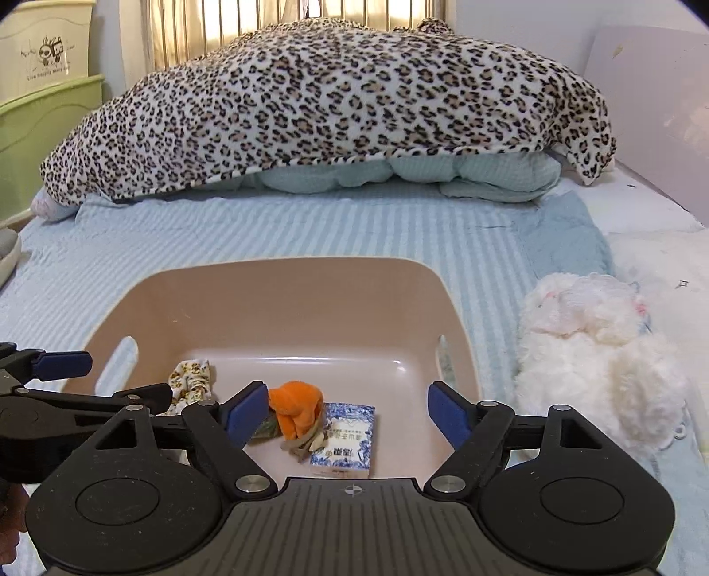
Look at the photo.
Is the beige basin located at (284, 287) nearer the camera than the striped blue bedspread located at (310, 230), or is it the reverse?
Of the beige basin located at (284, 287) and the striped blue bedspread located at (310, 230), the camera is closer to the beige basin.
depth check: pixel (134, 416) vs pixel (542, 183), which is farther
Seen from the camera, of pixel (134, 416) and pixel (542, 183) the further one is pixel (542, 183).
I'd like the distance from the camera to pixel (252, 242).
In this image, the depth of pixel (252, 242) is roughly 0.557 m.
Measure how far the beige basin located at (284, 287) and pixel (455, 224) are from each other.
A straight line from the beige basin located at (284, 287) to pixel (455, 224) would be 0.390 m long.
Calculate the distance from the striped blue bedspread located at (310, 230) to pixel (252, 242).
The striped blue bedspread located at (310, 230) and pixel (252, 242) sit about 0.106 m from each other.
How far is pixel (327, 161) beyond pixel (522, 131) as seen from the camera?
Along the viewing axis, pixel (327, 161) lies beyond pixel (522, 131) by 0.117 m.
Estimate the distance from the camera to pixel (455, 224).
Looking through the camera, pixel (455, 224) is about 0.573 m away.
